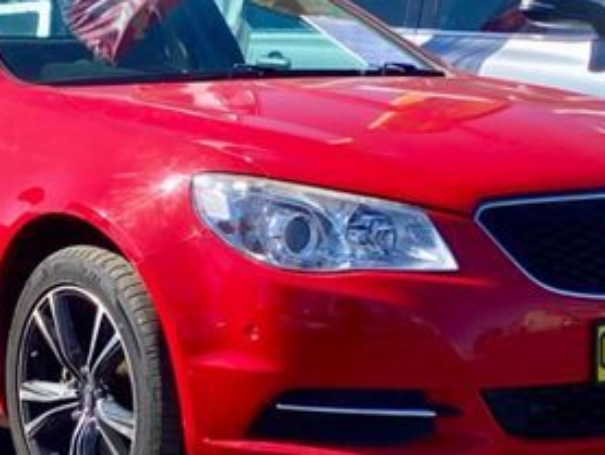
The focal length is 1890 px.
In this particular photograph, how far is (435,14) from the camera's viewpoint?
812cm

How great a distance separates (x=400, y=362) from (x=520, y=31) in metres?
3.70

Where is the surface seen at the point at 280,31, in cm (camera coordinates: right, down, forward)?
(-7, -61, 585)

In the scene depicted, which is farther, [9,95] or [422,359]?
[9,95]

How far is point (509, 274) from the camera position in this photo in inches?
169

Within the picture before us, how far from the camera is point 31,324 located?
4694mm

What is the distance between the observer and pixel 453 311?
13.8ft

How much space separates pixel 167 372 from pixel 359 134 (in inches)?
28.8

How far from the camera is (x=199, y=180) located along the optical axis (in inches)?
171

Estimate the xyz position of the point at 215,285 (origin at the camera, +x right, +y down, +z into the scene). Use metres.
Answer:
(-0.20, 0.13, 4.23)

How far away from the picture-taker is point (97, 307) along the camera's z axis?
4538 millimetres

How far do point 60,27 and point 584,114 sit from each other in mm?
1532

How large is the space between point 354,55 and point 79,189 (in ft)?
4.99

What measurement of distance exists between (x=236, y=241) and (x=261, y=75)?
1.28 metres

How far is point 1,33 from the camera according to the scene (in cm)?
532

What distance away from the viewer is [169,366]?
14.2 ft

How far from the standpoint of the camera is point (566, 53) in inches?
292

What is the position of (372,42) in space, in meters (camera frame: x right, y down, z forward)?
(0.22, -0.59, 6.05)

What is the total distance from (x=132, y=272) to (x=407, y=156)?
2.29ft
